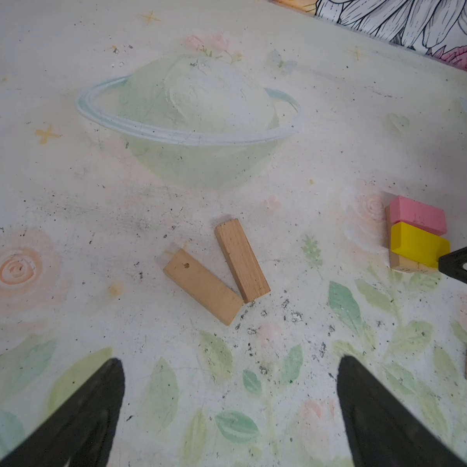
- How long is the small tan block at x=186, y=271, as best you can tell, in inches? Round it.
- approximately 3 in
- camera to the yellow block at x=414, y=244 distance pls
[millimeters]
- approximately 282 mm
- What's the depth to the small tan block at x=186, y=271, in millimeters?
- approximately 239 mm
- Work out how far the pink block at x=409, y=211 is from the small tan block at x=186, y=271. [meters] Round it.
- approximately 0.26 m
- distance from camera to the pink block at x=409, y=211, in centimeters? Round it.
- approximately 30 cm
